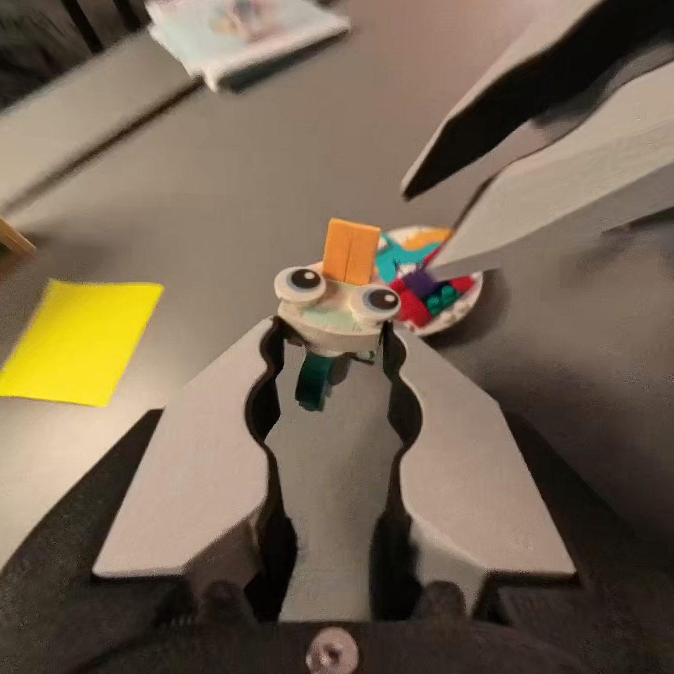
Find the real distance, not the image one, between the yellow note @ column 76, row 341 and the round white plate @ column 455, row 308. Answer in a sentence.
My estimate is 8.1 inches.
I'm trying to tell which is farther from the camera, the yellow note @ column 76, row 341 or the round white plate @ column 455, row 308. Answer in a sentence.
The yellow note is the more distant one.
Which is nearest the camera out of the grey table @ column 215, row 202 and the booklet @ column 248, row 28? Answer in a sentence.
The grey table is nearer.
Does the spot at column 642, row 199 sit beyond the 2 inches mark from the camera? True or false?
true
